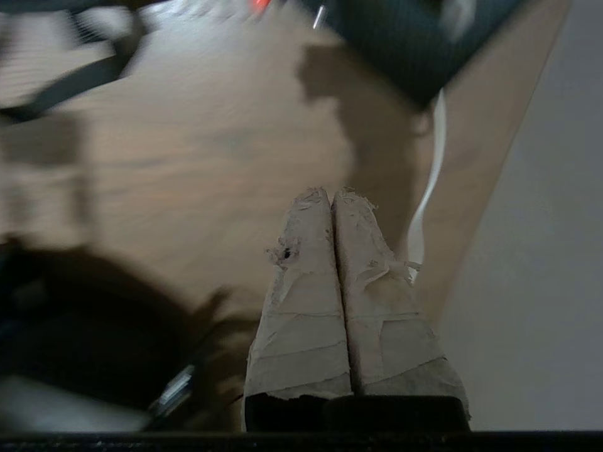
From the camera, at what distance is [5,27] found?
0.445 meters

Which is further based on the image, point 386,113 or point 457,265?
point 457,265

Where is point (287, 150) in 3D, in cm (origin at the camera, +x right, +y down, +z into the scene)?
(-1.9, -10.4, 55.8)

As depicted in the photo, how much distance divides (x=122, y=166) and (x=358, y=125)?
1.069ft

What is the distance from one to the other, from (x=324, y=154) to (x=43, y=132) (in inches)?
14.46

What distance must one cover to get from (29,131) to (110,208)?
13.9 centimetres

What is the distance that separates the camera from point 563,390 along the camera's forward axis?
0.486 meters

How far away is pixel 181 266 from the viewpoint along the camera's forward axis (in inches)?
25.52

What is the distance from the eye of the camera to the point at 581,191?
46.7 centimetres

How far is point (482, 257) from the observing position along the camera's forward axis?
2.113ft

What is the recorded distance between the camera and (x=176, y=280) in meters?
0.661

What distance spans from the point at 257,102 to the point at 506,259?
0.417m

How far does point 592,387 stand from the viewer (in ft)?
1.475

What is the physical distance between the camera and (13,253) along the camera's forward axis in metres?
0.567

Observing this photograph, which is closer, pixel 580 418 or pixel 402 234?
pixel 580 418

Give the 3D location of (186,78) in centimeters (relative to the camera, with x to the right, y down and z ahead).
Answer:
(-14.2, -18.2, 49.6)

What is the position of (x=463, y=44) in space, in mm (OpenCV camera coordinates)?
(145, -163, 365)

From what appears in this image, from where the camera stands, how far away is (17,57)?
46.2cm

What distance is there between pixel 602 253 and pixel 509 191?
0.552ft

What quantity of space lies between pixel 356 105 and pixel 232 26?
0.592 ft

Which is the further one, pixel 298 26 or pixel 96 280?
pixel 96 280
